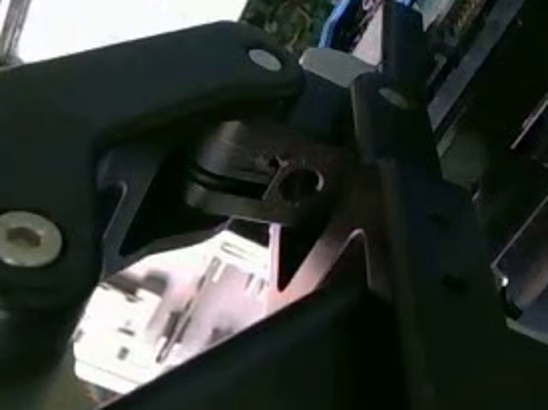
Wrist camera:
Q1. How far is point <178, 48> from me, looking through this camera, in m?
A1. 0.104m

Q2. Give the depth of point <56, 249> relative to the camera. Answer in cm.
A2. 7.4cm

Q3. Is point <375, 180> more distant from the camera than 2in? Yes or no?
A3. yes

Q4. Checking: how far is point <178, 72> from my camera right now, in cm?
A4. 10.0cm

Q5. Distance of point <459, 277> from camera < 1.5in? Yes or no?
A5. no

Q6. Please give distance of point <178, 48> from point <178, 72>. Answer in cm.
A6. 0.6cm

